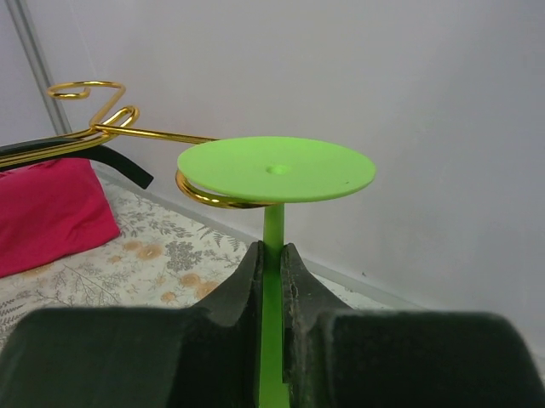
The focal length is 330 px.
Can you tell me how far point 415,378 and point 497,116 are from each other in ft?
1.136

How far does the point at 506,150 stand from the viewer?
0.308m

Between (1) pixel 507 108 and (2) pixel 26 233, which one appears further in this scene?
(2) pixel 26 233

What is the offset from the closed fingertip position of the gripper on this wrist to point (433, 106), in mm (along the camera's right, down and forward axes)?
(158, -119, 180)

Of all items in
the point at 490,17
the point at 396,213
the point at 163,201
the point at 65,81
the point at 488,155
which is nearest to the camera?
the point at 490,17

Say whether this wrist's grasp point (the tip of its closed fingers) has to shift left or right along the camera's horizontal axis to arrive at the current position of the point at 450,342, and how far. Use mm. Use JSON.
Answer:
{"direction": "right", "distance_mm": 17}

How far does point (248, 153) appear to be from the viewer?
14.1 centimetres

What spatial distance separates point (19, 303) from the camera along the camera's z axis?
451mm

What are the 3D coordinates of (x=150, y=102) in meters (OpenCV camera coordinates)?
(-0.228, -0.192, 0.604)

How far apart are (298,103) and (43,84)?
720mm

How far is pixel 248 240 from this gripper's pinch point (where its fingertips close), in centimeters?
42.1

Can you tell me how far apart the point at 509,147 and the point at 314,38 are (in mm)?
229

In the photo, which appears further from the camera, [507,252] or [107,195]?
[107,195]

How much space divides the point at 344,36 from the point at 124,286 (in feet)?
1.413

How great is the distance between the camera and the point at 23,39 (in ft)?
2.445

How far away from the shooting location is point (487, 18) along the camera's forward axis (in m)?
0.276

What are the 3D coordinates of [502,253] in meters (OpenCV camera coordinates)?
(0.242, 0.049, 0.351)

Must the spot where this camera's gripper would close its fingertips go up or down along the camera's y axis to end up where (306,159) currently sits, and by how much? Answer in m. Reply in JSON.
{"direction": "up", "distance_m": 0.039}

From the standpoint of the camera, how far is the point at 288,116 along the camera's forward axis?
1.438ft

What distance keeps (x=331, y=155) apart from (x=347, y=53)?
0.263m

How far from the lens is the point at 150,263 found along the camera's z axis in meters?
0.520

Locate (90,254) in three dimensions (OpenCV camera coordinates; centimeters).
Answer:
(-30.3, 7.7, 54.2)

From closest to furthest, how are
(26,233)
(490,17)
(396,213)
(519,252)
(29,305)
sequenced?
(490,17) → (519,252) → (396,213) → (29,305) → (26,233)

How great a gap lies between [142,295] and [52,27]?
2.048ft

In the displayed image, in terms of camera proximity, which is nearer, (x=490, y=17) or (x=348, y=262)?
(x=490, y=17)

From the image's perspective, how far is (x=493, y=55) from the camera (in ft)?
0.932

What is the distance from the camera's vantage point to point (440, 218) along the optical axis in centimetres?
37.6
